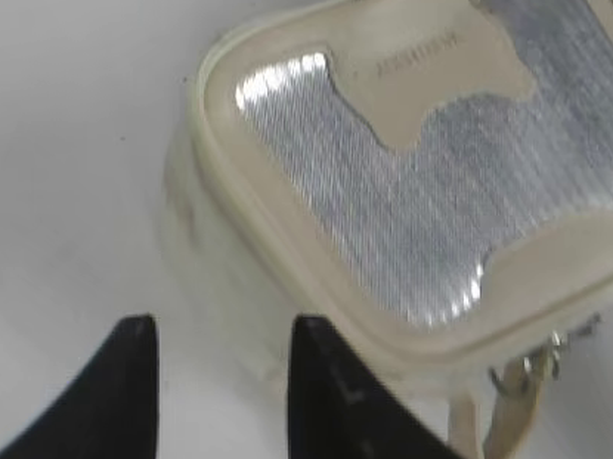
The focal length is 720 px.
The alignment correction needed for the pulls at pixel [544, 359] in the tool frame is 16 centimeters right and 14 centimeters down.
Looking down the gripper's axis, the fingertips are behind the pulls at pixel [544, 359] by 20 centimeters.
